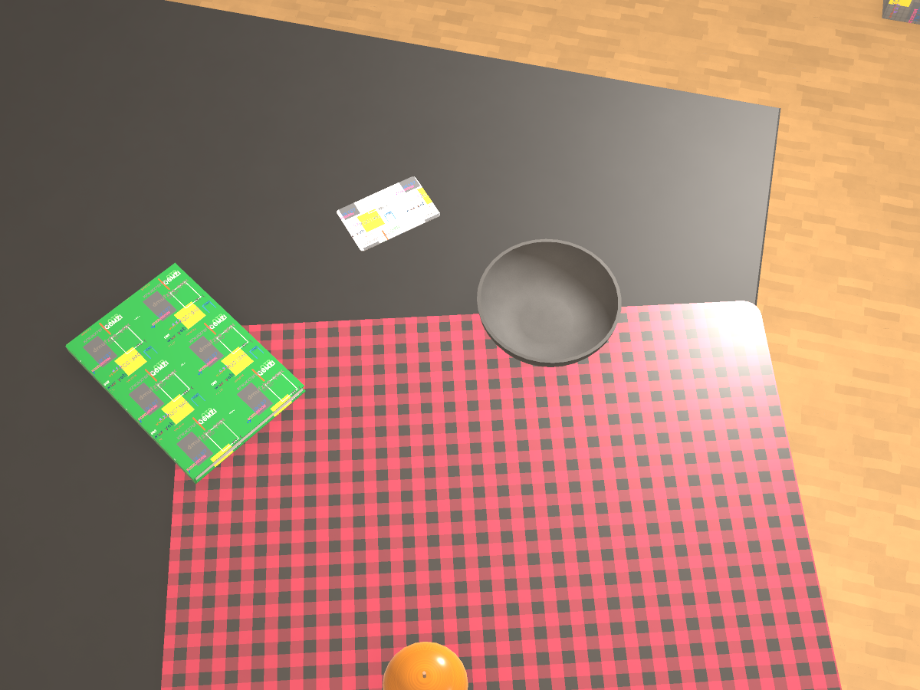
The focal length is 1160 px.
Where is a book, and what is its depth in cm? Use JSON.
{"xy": [185, 371], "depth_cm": 101.6}
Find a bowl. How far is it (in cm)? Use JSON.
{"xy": [549, 302], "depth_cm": 106.0}
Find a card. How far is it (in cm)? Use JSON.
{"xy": [388, 213], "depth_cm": 111.4}
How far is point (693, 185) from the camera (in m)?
1.13
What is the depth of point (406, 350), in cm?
103.9
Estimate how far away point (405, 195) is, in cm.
112.4
